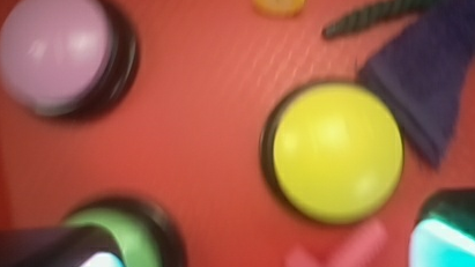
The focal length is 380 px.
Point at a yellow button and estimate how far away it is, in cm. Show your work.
Pixel: (338, 149)
Opposite edges: (337, 83), (337, 222)
Apparent span = 222 − 83 = 139 px
True span ≈ 7.8 cm
Depth = focal length × true span ÷ apparent span = 380 × 7.8 ÷ 139 = 21.3 cm
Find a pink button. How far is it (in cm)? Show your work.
Pixel: (53, 50)
Opposite edges: (8, 92), (98, 2)
Apparent span = √((98 − 8)² + (92 − 2)²) = 127 px
True span ≈ 7.6 cm
Depth = focal length × true span ÷ apparent span = 380 × 7.6 ÷ 127 = 22.7 cm
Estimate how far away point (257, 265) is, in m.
0.232
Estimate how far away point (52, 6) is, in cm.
22.1
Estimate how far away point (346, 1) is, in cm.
25.2
